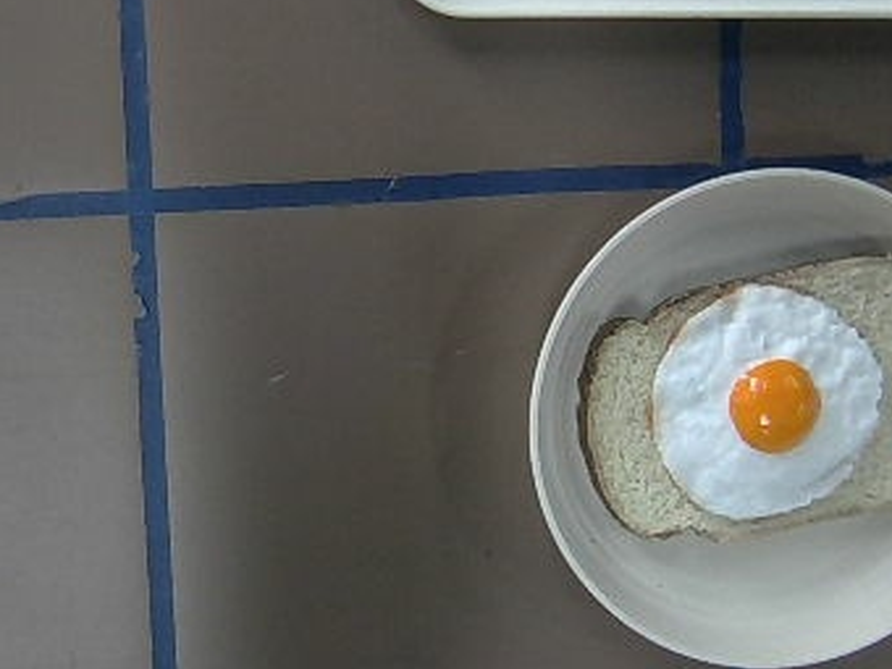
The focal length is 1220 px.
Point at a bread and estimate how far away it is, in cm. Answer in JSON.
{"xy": [864, 289], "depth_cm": 48.3}
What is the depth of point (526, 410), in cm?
50.1
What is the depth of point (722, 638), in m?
0.494
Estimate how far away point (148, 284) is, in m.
0.489
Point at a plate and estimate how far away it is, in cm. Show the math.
Pixel: (796, 596)
Endpoints: (775, 169), (775, 667)
Size in the image = 667 − 169 = 498 px
True size ≈ 20.0 cm
Distance = focal length × true size / size in the image = 1220 × 20.0 / 498 = 49.0 cm
